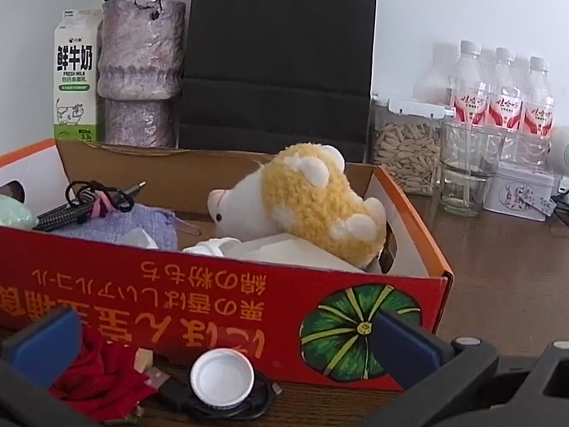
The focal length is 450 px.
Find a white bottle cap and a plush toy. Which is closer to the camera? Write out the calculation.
White bottle cap: pixel (221, 376), depth ≈ 20.7 cm
Plush toy: pixel (302, 193), depth ≈ 29.5 cm
Compare the depths: 20.7 < 29.5
Closer to the camera: white bottle cap
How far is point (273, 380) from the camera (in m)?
0.223
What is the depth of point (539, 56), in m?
0.563
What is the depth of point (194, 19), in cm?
57.8
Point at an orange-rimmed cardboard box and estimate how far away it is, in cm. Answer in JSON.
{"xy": [302, 324], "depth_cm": 20.6}
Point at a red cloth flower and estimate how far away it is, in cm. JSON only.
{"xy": [100, 383], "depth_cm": 17.7}
